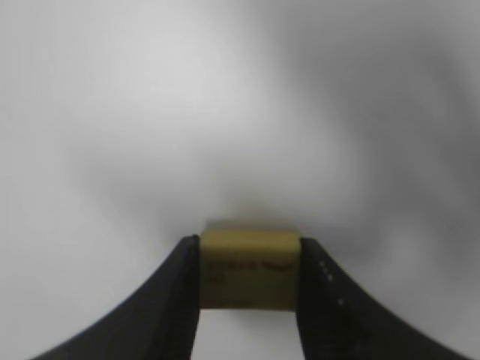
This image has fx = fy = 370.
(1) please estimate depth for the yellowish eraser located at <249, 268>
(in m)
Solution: 0.108 m.
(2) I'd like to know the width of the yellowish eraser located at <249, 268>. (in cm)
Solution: 2.9 cm.
